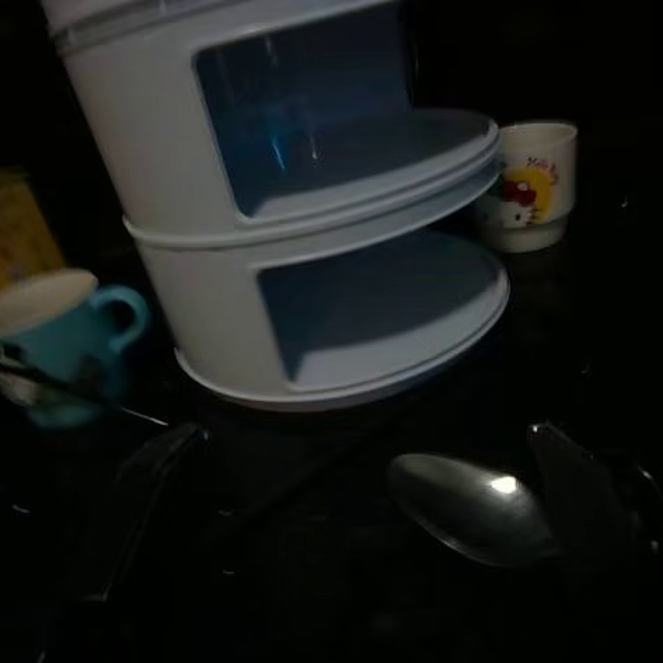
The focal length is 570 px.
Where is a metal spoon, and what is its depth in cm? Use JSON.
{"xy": [478, 510], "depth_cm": 22.5}
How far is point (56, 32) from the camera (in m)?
0.26
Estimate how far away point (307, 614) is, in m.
0.22
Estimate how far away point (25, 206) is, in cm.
39.2
